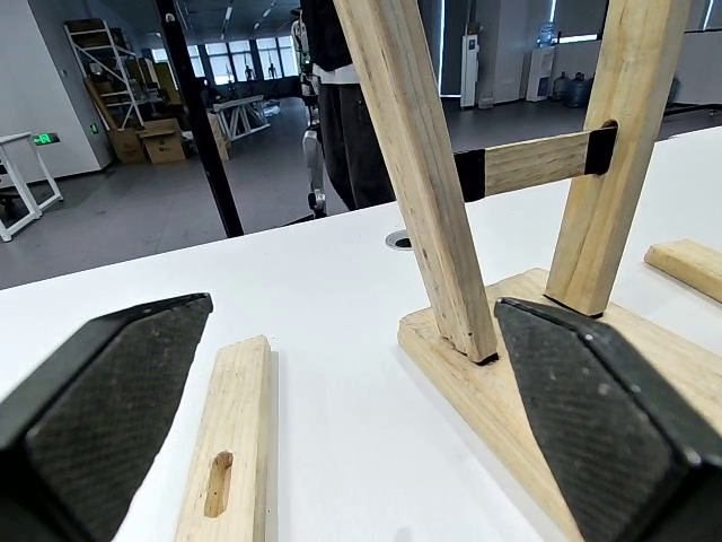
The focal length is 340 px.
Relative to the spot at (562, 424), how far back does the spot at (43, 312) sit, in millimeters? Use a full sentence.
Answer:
The spot at (43, 312) is farther from the camera than the spot at (562, 424) by 289 millimetres.
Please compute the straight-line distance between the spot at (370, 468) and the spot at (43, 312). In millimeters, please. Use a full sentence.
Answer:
The direct distance between the spot at (370, 468) and the spot at (43, 312) works out to 384 millimetres.
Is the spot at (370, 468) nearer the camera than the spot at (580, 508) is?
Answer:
no
